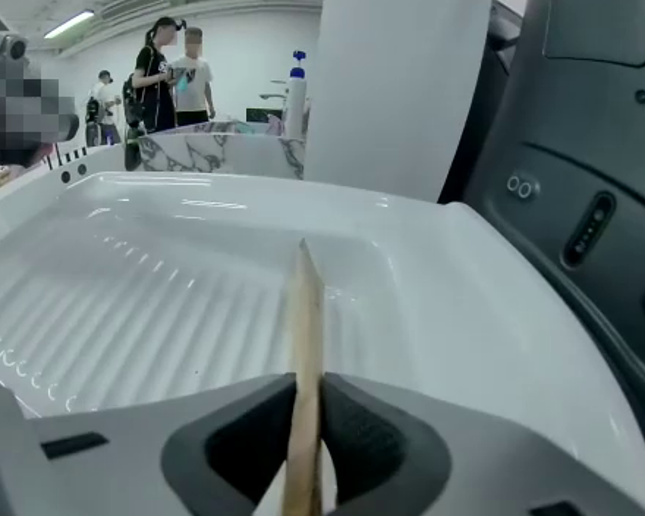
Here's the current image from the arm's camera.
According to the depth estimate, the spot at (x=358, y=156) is 0.329 meters from the camera.
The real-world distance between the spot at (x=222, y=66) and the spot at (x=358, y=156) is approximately 2.854 meters.
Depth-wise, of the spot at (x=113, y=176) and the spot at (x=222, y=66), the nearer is the spot at (x=113, y=176).
